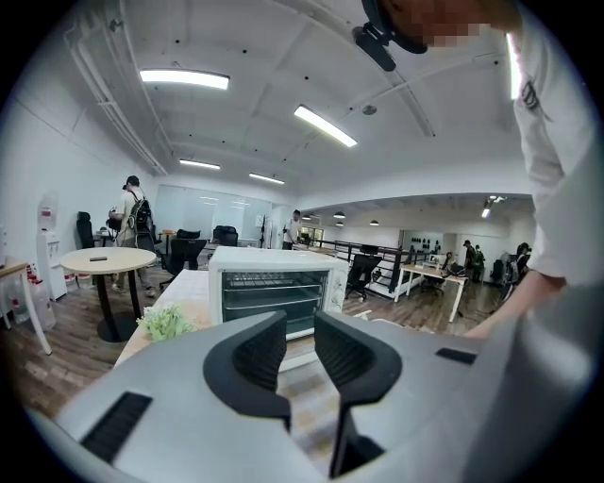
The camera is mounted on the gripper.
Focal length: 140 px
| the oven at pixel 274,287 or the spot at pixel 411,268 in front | The oven at pixel 274,287. |
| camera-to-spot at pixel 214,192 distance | 4.46 m. |
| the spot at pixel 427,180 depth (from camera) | 2.11 m. |
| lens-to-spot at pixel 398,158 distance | 2.56 m. |
